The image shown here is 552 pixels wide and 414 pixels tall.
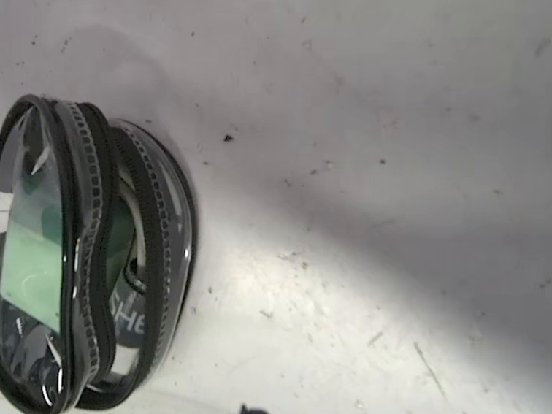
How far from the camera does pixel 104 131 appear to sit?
144mm

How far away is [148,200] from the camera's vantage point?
0.15 metres

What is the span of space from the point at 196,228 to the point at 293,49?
6.3cm

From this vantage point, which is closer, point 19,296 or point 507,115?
point 507,115

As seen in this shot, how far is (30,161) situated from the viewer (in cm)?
14.3

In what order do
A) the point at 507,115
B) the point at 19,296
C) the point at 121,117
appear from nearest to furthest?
the point at 507,115 < the point at 19,296 < the point at 121,117

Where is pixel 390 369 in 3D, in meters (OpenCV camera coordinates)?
(0.028, 0.040, 0.149)

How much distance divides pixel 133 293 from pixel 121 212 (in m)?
0.03

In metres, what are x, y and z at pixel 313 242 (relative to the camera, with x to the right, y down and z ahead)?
(0.009, 0.009, 0.152)

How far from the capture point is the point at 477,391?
142 mm

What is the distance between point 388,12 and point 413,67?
1.4 centimetres

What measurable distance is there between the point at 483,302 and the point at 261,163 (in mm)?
63

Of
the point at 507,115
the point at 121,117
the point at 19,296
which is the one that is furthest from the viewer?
the point at 121,117

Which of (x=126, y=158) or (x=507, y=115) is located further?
(x=126, y=158)

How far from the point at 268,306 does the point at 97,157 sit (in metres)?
0.07

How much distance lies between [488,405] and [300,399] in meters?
0.05

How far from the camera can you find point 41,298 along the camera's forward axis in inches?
5.66

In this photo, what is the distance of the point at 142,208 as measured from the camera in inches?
5.91

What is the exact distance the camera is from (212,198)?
16.3 cm

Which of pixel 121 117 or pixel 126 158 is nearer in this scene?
pixel 126 158

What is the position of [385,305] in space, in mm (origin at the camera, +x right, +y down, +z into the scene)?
(27, 24, 147)

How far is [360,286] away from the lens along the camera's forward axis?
5.84 inches

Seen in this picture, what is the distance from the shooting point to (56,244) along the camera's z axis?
0.14 metres
